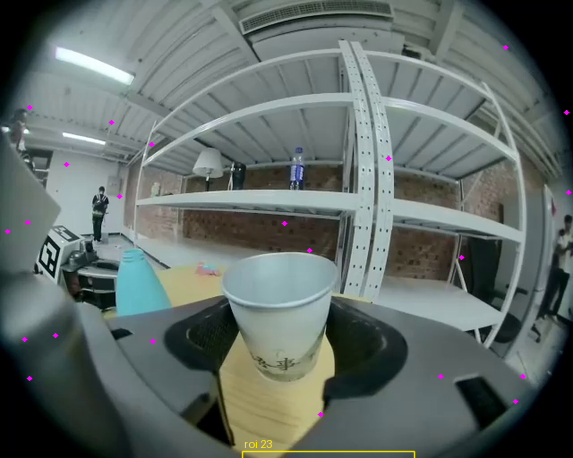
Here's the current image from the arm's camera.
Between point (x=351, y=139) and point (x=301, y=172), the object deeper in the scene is point (x=351, y=139).
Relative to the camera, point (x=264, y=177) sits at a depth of 1206 millimeters.
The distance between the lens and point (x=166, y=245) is 1036 millimeters.
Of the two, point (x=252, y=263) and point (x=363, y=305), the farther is point (x=252, y=263).
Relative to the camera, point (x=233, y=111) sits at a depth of 913 millimeters.
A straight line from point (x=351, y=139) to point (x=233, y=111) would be 1006 millimeters long.
